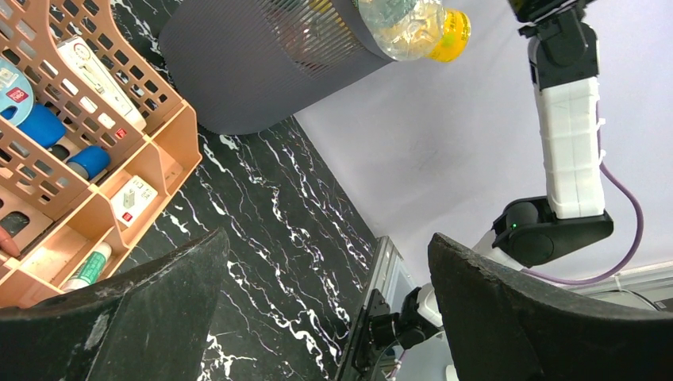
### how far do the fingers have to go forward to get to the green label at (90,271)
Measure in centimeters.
Around 5.2 cm.

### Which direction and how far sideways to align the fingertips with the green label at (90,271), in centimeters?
Left: 20.3 cm.

